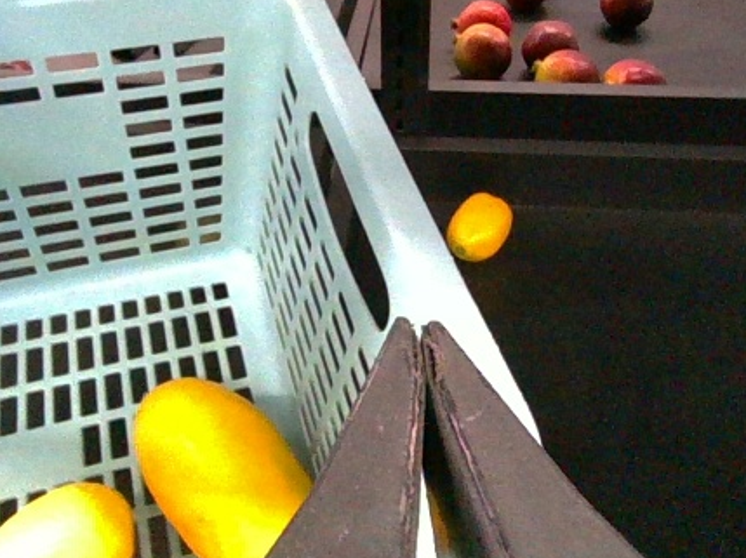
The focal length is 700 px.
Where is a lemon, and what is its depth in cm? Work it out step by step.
Position in the image: (226, 480)
Opposite edges: (167, 517), (266, 418)
Size in pixels = √((266 - 167)² + (517 - 418)²) = 140 px
True size ≈ 6.0 cm
Depth = focal length · true size / size in pixels = 700 · 6.0 / 140 = 30.0 cm
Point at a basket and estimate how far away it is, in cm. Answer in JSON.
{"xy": [68, 205], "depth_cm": 37.5}
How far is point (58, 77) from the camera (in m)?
0.323
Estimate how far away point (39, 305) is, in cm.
40.5
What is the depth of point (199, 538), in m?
0.293
